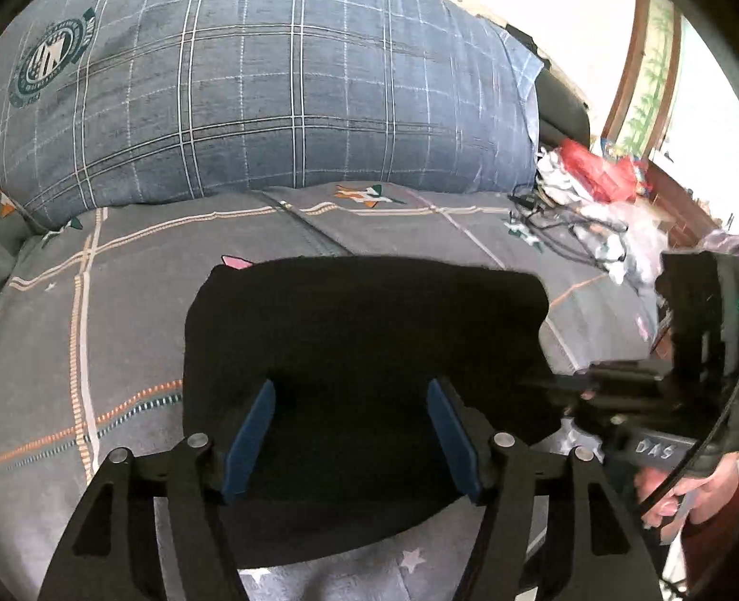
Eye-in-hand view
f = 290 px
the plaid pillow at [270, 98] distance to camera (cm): 31.4
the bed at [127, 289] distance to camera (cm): 18.0
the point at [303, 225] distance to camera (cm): 29.1
